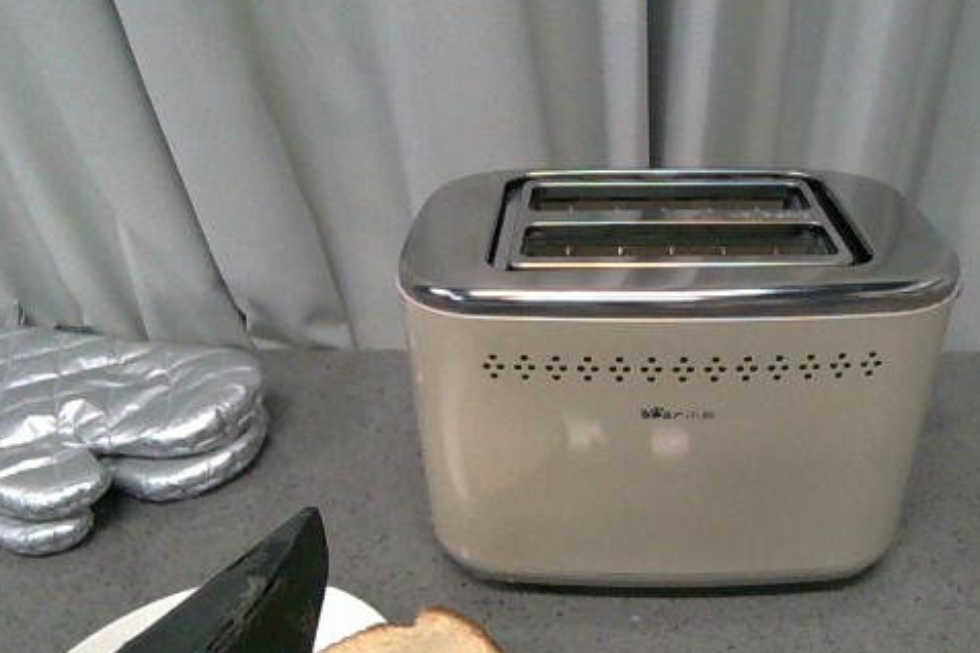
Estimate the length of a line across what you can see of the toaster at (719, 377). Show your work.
Physical span ≈ 22.9 cm
Endpoints: (413, 377), (931, 377)
Span in the image = 931 − 413 = 518 px
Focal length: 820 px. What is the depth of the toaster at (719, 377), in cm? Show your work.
Distance from the camera = focal length × physical span ÷ span in the image = 820 × 22.9 ÷ 518 = 36.3 cm
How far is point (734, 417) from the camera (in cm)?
35.6
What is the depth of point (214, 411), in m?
0.496
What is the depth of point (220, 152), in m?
0.539
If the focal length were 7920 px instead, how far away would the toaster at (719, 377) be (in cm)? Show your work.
Distance from the camera = focal length × physical span ÷ span in the image = 7920 × 22.9 ÷ 518 = 350.1 cm
